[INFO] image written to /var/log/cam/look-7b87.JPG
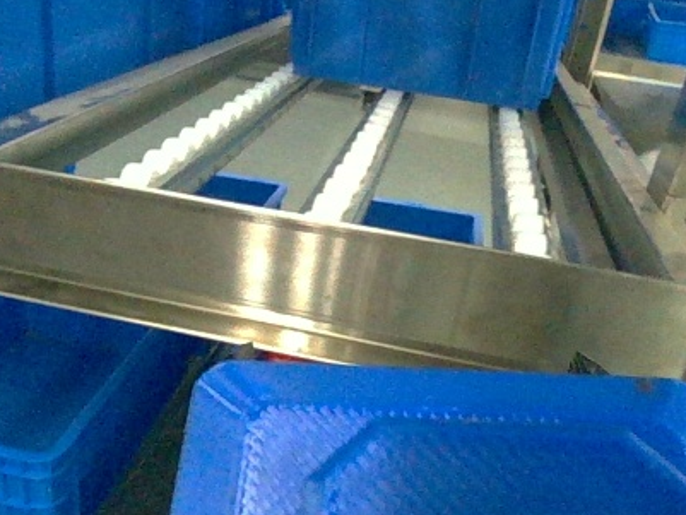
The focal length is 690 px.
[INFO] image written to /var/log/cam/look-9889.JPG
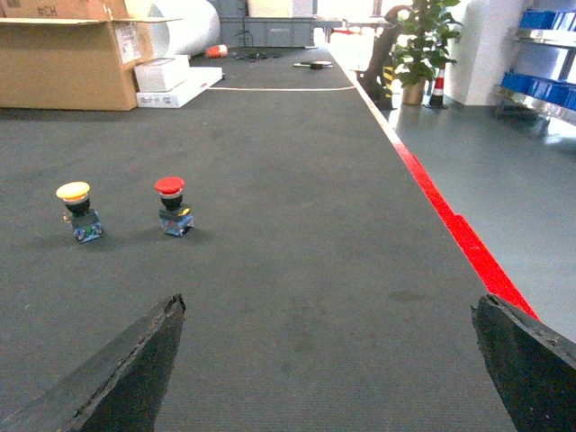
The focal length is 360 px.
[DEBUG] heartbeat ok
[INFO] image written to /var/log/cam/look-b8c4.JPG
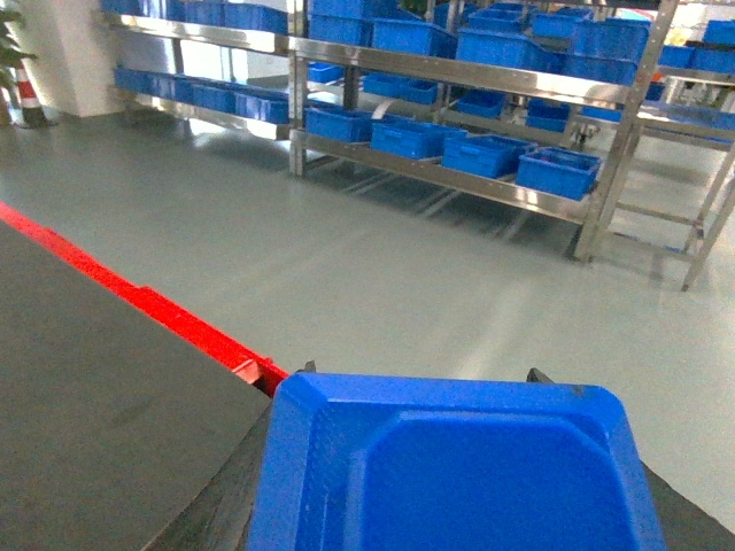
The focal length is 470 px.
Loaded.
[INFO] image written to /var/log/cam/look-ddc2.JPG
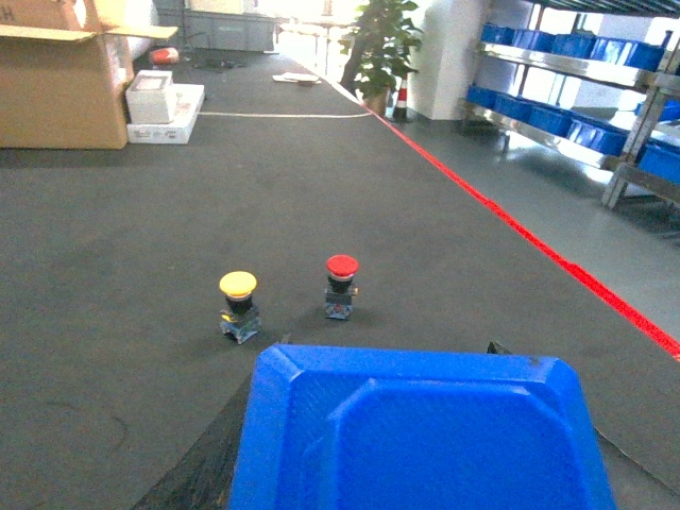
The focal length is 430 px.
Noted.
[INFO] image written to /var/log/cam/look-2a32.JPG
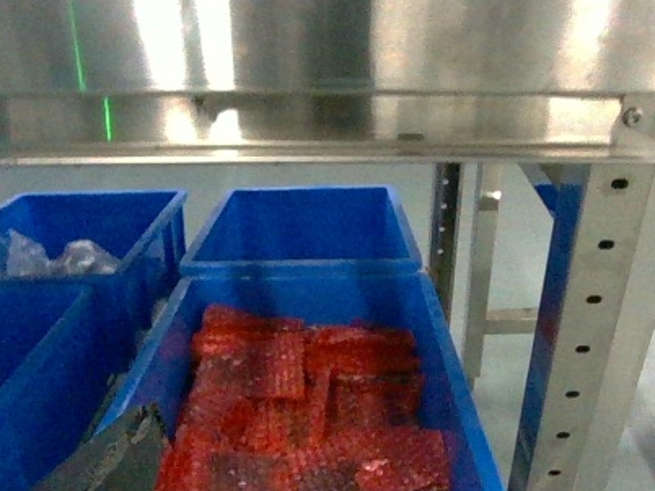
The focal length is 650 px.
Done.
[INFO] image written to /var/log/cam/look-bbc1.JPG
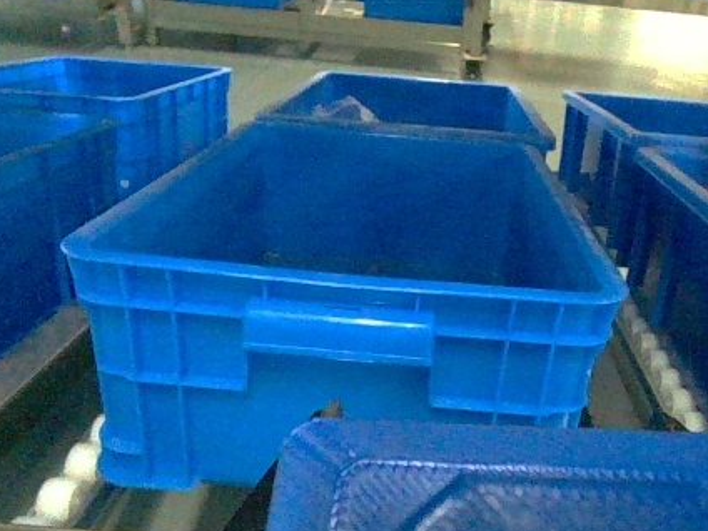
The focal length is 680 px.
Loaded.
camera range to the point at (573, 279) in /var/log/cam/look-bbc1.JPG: 43.4cm
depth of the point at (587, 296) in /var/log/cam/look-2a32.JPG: 49.5cm
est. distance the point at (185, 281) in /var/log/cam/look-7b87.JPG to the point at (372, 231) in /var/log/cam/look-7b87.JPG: 13.1cm
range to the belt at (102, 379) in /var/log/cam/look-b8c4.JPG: 47.3cm
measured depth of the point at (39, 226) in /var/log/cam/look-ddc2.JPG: 69.2cm
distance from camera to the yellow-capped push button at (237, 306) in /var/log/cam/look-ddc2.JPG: 47.1cm
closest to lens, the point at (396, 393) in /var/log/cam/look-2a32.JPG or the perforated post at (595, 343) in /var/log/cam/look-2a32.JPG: the perforated post at (595, 343) in /var/log/cam/look-2a32.JPG
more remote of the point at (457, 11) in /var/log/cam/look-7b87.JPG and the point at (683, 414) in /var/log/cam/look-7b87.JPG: the point at (457, 11) in /var/log/cam/look-7b87.JPG
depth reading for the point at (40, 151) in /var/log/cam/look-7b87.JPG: 50.8cm
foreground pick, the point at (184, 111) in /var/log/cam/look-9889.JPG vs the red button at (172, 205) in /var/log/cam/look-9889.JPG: the red button at (172, 205) in /var/log/cam/look-9889.JPG
